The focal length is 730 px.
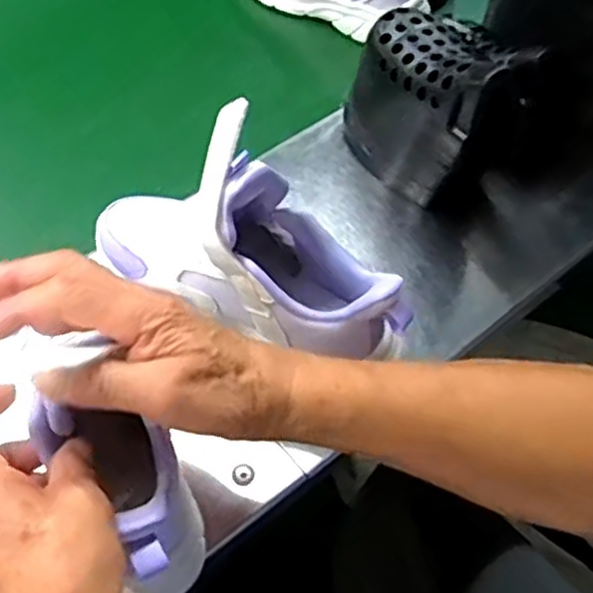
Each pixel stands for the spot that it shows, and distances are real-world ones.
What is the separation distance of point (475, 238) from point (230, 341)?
29.1 cm

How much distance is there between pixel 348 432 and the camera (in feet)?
1.185

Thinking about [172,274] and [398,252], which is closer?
[172,274]

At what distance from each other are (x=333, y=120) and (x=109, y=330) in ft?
1.220

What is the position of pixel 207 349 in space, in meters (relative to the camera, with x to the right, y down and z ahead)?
(-0.042, 0.025, 0.342)

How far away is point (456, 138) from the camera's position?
19.49 inches

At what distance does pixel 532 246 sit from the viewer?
0.589 meters

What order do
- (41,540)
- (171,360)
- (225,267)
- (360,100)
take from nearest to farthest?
1. (41,540)
2. (171,360)
3. (225,267)
4. (360,100)

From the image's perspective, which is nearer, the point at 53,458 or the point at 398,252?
the point at 53,458

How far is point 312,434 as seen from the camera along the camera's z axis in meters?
0.364

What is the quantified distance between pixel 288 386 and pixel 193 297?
0.146 meters

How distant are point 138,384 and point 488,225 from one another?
0.359 m

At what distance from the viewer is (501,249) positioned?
58.3 cm

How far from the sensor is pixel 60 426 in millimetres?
375

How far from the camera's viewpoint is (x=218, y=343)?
348 millimetres

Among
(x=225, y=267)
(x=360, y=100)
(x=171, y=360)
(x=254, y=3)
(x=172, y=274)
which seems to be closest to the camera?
(x=171, y=360)

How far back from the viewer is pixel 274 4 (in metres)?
0.781

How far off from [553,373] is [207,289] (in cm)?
21.4

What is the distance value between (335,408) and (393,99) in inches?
10.35

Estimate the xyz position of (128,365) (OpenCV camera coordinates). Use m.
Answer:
(-0.078, 0.032, 0.333)

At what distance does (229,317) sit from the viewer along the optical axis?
481 millimetres

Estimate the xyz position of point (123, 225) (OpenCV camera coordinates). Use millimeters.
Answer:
(-122, -50, 500)

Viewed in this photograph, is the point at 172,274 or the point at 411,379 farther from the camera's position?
the point at 172,274
